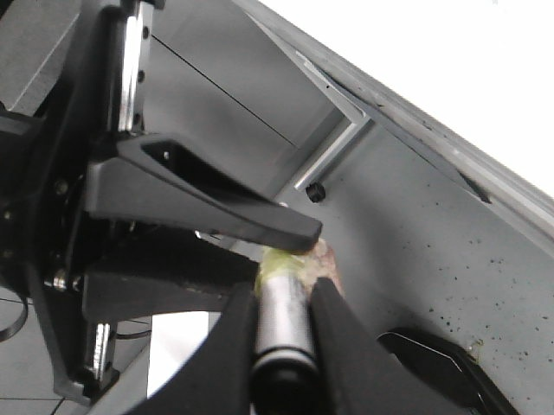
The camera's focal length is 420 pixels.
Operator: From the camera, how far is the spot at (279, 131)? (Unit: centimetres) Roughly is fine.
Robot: I'd estimate 130 centimetres.
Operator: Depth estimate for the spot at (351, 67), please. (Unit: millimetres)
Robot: Maybe 343 millimetres.
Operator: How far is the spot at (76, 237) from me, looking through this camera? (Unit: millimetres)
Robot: The spot at (76, 237) sits about 143 millimetres away.
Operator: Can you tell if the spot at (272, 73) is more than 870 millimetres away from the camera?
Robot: yes
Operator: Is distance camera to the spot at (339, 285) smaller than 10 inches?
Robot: yes
